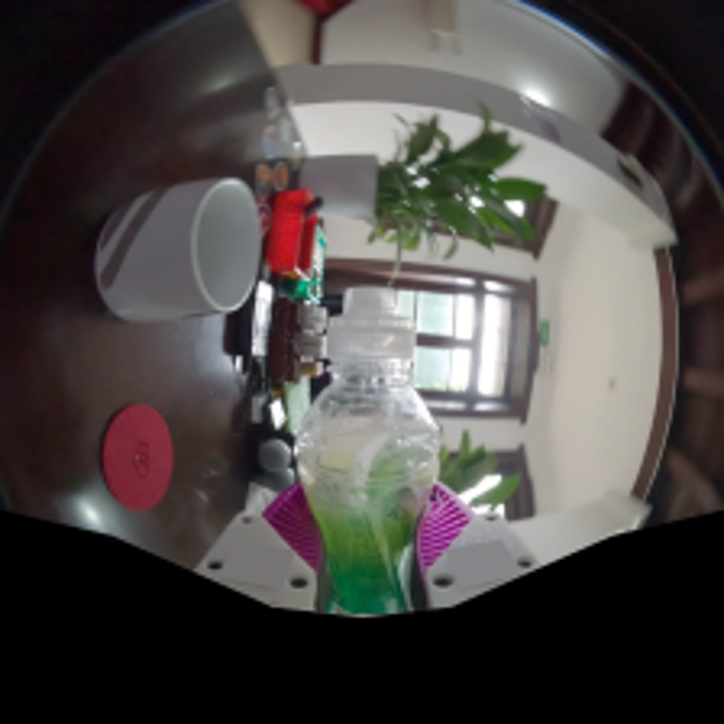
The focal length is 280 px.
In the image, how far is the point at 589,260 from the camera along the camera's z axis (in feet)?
7.048

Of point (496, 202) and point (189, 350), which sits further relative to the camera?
point (496, 202)

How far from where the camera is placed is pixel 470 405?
350.2 cm

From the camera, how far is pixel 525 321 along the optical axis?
3174mm

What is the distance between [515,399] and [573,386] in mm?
925

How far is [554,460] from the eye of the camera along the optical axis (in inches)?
104.92

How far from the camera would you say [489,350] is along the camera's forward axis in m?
3.506

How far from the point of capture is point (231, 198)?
0.144 m

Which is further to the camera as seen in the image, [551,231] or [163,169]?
[551,231]

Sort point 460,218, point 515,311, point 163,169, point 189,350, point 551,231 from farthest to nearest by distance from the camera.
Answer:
point 515,311
point 551,231
point 460,218
point 189,350
point 163,169

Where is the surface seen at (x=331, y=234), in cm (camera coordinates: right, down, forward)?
(-39.3, -152.3, 316.4)

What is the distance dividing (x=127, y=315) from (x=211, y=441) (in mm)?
195

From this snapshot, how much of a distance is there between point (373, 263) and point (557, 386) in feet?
8.981

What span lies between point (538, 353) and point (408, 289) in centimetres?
187.1

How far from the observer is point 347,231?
10.323ft

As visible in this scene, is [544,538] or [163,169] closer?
[163,169]

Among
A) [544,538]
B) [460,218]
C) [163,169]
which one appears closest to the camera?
[163,169]

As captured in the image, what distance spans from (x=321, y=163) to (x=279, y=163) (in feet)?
0.441

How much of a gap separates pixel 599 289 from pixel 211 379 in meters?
3.215

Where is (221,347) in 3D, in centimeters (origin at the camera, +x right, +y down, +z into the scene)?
(-16.8, -1.5, 30.3)

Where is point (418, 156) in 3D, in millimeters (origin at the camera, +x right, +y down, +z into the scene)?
(112, -416, 457)

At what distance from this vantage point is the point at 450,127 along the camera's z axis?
0.837m

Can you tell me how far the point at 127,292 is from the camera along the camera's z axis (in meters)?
0.114
